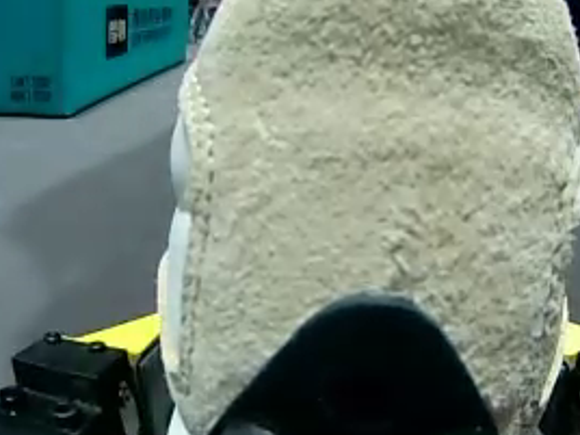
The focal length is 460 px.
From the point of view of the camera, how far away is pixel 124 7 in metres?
0.45

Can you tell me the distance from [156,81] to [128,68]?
58 mm

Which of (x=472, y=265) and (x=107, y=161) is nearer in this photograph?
(x=472, y=265)

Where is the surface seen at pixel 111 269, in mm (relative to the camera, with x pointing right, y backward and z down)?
(-77, -187, 24)

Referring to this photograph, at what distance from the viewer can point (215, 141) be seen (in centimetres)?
5.4

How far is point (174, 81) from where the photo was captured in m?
0.56

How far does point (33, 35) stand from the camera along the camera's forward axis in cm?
34.9

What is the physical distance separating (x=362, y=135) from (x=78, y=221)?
0.21m

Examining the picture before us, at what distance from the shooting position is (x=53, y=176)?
0.889 ft

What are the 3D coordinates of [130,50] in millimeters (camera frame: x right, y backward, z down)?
(-193, -490, -186)

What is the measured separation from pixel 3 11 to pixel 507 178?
0.46 m

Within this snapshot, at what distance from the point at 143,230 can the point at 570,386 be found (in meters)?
0.19

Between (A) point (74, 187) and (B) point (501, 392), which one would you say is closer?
(B) point (501, 392)

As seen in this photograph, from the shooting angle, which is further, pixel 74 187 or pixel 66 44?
pixel 66 44

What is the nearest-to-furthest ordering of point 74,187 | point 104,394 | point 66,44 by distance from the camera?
point 104,394, point 74,187, point 66,44

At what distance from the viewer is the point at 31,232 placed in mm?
207

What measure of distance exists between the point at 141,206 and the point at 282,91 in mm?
207

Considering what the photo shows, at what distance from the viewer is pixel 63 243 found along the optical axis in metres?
0.20

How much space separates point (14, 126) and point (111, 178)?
0.18 meters

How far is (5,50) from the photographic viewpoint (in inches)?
14.03

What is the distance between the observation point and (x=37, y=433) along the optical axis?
0.196ft

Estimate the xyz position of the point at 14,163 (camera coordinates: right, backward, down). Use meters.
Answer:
(-0.200, -0.284, -0.030)

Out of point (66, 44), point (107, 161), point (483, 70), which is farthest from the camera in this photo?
point (66, 44)
